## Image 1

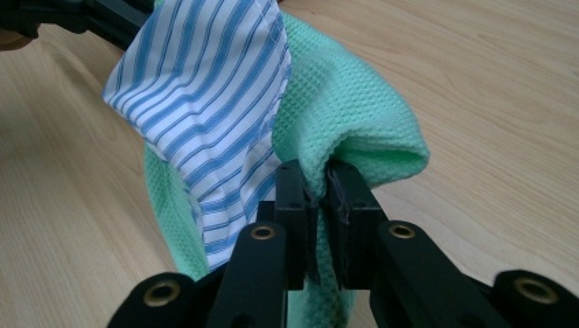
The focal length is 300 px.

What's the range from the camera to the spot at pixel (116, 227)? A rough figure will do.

Around 20 cm

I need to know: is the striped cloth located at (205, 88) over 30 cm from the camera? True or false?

False

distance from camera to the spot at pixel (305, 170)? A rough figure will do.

Around 9 cm

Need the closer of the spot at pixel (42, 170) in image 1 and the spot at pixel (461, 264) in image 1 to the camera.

The spot at pixel (461, 264) in image 1

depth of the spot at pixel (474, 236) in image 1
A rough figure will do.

Around 17 cm

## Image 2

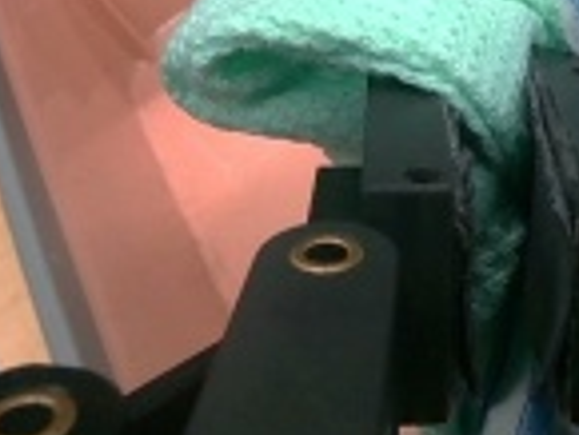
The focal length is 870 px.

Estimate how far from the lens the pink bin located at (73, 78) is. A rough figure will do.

Around 24 cm

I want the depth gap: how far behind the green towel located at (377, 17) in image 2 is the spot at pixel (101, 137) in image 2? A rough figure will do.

Around 14 cm

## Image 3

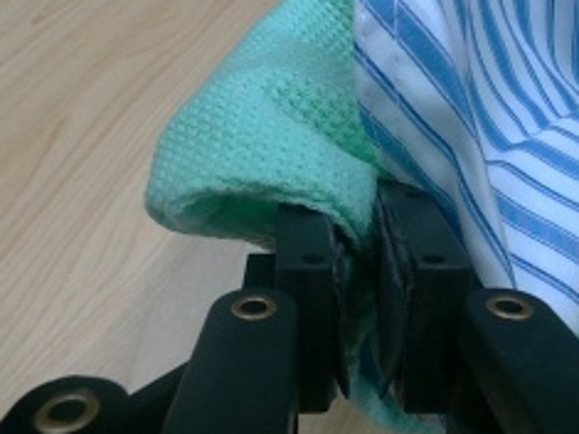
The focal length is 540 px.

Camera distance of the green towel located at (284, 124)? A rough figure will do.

Around 10 cm

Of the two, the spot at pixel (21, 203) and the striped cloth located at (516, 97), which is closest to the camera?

The striped cloth located at (516, 97)

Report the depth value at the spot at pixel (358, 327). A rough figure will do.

Around 10 cm

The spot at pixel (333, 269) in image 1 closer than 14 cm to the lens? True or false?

True

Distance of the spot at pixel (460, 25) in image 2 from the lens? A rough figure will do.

Around 10 cm

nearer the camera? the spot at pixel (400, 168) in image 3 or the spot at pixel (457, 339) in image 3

The spot at pixel (457, 339) in image 3

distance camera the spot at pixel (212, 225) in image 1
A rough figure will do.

Around 11 cm

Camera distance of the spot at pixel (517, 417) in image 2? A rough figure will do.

Around 9 cm

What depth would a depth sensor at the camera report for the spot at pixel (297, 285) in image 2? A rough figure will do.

Around 7 cm

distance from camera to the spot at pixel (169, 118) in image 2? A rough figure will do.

Around 28 cm

